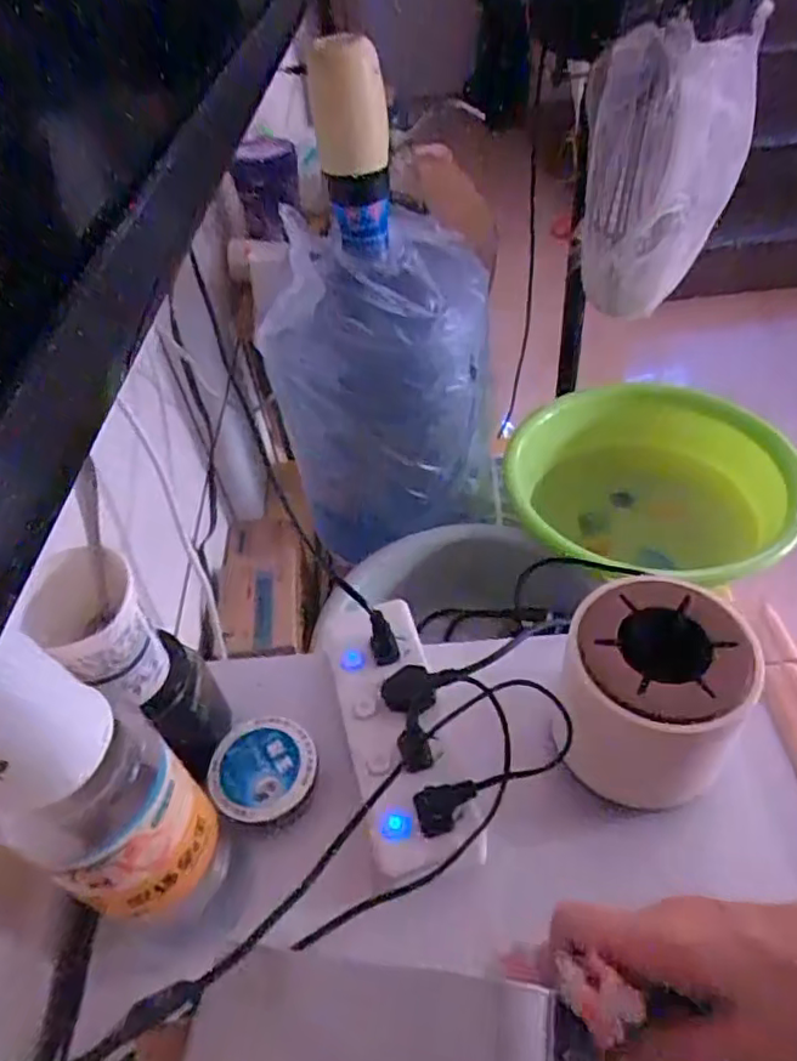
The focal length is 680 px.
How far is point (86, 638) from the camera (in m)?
0.372
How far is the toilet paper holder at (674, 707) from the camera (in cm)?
42.4
